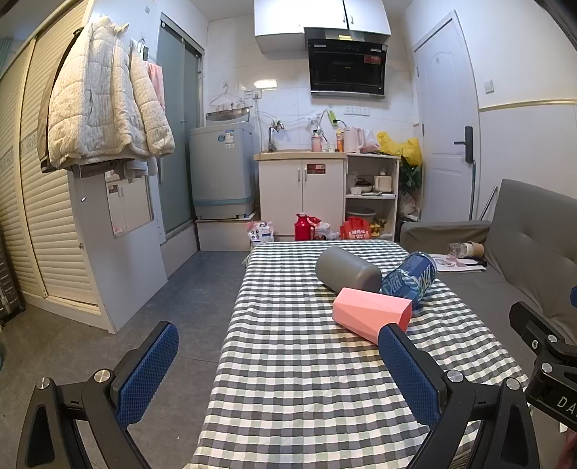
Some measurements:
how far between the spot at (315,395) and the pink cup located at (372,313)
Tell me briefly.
About 11.7 cm.
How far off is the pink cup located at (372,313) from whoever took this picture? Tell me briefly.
Close to 27.0 cm.
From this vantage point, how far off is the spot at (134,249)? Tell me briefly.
118.7 cm, roughly.
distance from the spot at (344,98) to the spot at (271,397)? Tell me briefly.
About 250.0 cm.
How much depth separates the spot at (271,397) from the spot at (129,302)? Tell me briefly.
Just about 88.3 cm.
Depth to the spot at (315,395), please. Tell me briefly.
Close to 21.1 cm.
